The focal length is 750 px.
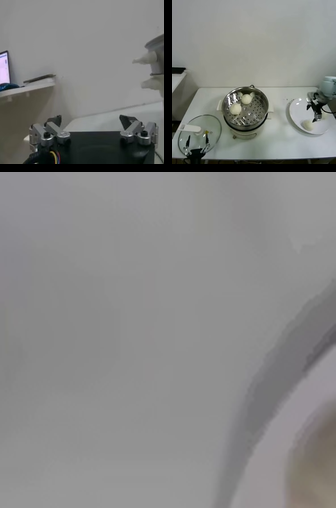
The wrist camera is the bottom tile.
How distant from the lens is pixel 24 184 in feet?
1.233

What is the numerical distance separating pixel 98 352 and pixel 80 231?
0.182 ft

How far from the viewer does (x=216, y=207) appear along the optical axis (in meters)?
0.352

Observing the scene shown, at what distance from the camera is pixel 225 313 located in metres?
0.352

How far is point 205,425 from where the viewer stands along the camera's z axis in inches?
13.98

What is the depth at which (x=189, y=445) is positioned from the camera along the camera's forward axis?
357 millimetres

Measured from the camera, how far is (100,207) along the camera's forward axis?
0.366 meters

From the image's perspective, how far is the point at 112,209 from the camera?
0.365 meters

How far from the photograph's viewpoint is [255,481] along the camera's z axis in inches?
12.83

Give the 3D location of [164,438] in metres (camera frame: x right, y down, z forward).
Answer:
(0.000, 0.046, 0.360)

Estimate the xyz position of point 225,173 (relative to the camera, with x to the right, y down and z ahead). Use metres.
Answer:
(0.027, -0.076, 0.351)

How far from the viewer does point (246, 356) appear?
0.350 m

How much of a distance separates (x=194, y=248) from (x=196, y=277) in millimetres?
14

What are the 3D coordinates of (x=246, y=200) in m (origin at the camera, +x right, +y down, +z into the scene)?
(0.036, -0.064, 0.349)
